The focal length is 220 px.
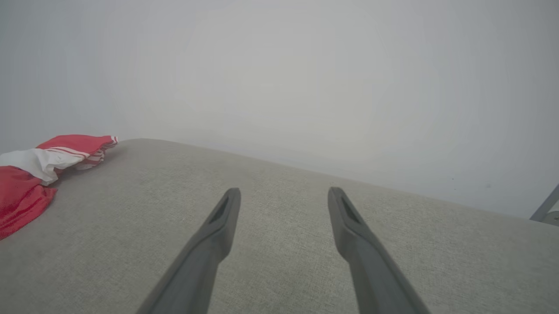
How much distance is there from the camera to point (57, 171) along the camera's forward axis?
0.381 m

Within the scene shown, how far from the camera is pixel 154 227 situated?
0.912ft

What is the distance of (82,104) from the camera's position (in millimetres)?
779

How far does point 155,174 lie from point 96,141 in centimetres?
16.1

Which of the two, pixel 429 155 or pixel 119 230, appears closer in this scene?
pixel 119 230

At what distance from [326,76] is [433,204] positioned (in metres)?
0.291

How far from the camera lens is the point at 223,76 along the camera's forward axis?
1.688 ft

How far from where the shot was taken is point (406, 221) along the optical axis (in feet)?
0.907

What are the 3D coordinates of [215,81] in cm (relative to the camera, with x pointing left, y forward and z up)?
(15.7, 53.0, 18.4)

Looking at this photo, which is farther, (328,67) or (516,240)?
(328,67)

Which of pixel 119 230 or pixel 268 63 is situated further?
pixel 268 63

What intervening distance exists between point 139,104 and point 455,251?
82.7 centimetres

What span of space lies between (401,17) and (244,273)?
436 mm

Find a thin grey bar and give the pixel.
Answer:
(543, 205)

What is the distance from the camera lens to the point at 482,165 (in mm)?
402

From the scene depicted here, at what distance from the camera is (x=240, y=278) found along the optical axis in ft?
0.713

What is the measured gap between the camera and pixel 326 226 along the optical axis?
26.9cm

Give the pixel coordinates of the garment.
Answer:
(26,183)

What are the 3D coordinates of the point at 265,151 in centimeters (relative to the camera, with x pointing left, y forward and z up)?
(3.5, 57.5, 1.1)
